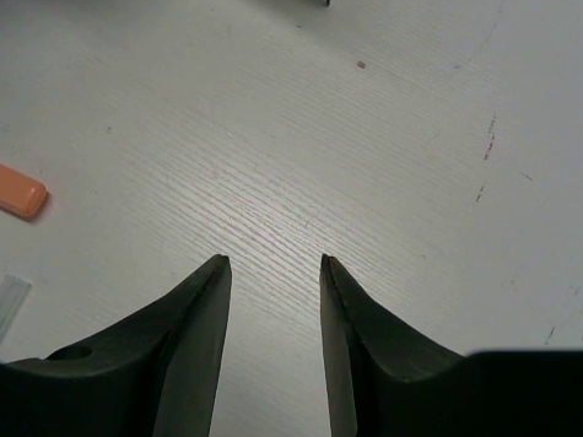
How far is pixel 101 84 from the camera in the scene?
0.341 metres

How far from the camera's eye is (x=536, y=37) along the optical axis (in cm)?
37.2

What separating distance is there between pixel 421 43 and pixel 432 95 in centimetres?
4.4

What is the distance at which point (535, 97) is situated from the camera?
358 millimetres

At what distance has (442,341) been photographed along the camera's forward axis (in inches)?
12.16

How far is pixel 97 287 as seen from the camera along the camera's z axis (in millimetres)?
306

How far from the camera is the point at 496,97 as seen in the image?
35.6 cm

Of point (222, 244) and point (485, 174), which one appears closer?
point (222, 244)

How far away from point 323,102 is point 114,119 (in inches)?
5.82

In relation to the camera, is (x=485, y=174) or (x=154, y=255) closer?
(x=154, y=255)

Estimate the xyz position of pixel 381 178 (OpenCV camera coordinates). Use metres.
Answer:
(0.062, -0.028, 0.335)

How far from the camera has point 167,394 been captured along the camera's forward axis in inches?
3.07

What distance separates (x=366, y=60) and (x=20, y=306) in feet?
0.953

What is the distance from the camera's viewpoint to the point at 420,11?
1.220ft

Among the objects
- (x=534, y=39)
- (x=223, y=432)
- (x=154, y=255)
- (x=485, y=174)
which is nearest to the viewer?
(x=223, y=432)

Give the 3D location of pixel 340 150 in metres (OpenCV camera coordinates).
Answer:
(0.035, -0.048, 0.338)

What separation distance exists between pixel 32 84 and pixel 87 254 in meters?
0.133

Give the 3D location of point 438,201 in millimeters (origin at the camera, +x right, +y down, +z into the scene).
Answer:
(102, -11, 333)

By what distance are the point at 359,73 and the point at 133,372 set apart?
1.070ft

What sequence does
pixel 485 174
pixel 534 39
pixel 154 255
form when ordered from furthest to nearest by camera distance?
pixel 534 39, pixel 485 174, pixel 154 255

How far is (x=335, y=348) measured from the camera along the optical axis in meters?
0.103

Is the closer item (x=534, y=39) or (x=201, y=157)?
(x=201, y=157)

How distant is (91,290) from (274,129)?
0.162 meters
